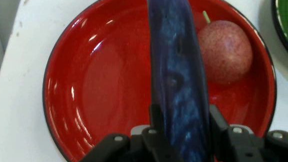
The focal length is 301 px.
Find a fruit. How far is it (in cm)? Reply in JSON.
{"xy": [225, 52], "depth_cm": 29.5}
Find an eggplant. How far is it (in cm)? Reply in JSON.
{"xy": [176, 74], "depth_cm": 17.4}
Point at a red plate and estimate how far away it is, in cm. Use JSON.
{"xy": [103, 85], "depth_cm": 36.0}
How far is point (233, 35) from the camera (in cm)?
29.8
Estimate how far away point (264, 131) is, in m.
0.286
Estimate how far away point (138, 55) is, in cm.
36.8
